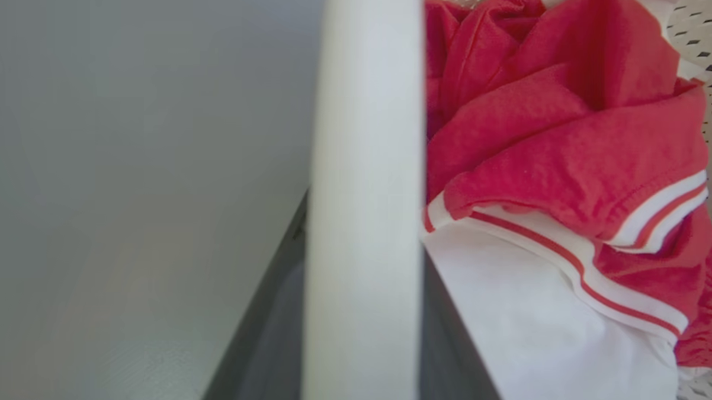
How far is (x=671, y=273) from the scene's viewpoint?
0.495 ft

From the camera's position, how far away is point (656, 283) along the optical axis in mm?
150

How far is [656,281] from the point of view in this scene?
0.150m

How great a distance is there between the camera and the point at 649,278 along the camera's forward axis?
0.493 ft
